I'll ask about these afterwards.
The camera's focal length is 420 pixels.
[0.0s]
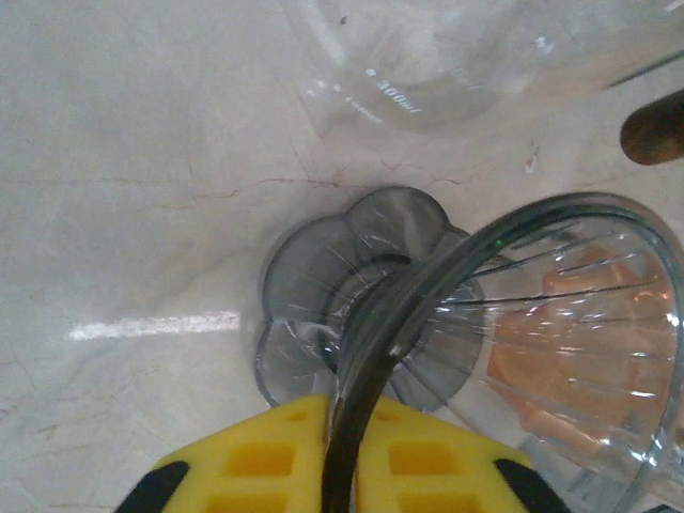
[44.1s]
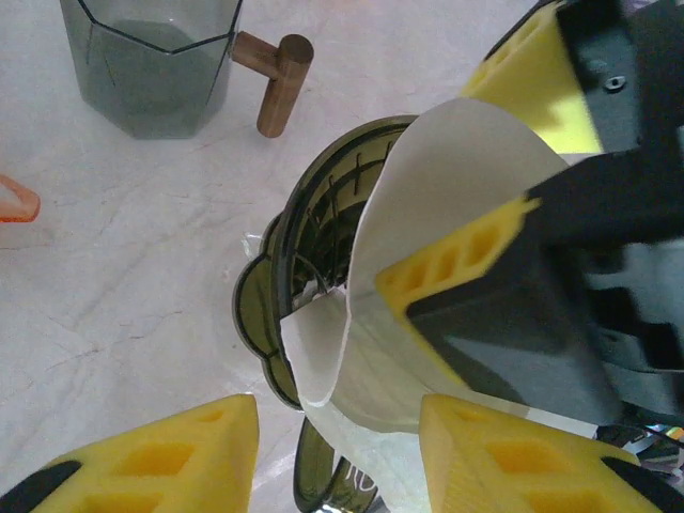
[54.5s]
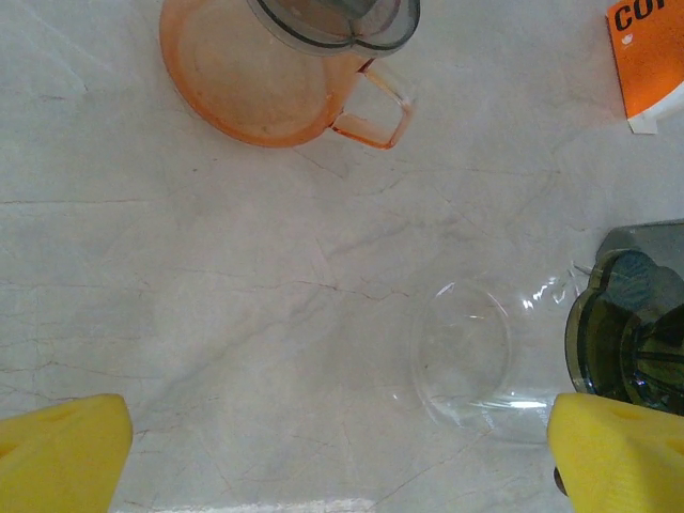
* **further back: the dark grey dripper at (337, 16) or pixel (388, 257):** Pixel (388, 257)
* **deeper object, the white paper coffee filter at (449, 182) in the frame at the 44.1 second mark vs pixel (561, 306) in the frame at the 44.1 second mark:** The white paper coffee filter at (449, 182) in the frame at the 44.1 second mark
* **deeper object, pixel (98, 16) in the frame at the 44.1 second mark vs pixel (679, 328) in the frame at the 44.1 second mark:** Pixel (98, 16) in the frame at the 44.1 second mark
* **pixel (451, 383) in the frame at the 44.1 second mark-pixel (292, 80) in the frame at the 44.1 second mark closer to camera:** Pixel (451, 383) in the frame at the 44.1 second mark
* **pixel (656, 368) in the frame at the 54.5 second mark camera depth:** 161 mm
